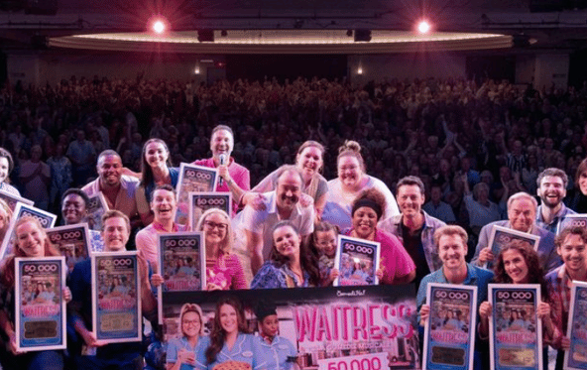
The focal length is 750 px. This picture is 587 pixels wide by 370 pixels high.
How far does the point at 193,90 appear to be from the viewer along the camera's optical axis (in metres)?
22.8

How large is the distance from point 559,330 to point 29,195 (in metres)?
7.51

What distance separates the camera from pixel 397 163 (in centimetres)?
1135

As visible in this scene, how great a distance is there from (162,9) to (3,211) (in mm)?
12165

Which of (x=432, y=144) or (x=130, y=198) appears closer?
(x=130, y=198)

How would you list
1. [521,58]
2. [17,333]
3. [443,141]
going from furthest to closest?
[521,58] → [443,141] → [17,333]

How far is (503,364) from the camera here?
4.50 metres

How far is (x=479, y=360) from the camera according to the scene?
4622 mm

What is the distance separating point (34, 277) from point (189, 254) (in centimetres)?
91

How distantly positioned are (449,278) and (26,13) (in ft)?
43.8

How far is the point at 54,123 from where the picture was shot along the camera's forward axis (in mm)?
12769

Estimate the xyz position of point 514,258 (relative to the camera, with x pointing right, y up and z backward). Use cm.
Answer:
(127, -42, -447)

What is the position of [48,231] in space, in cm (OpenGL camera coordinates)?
(-152, -29, -460)

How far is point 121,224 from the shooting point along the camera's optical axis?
4.62 metres

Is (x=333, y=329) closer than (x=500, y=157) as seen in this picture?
Yes

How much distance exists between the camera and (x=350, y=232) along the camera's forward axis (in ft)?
17.0

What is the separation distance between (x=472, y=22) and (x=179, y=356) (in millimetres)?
14357

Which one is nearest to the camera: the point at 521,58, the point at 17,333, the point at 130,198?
the point at 17,333

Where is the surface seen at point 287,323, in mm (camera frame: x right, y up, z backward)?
(-40, -798, -4361)

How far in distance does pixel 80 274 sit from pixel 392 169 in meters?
7.18

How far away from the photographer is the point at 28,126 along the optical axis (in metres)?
12.5

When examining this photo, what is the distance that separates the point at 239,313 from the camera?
14.0ft

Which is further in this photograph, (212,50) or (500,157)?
(212,50)
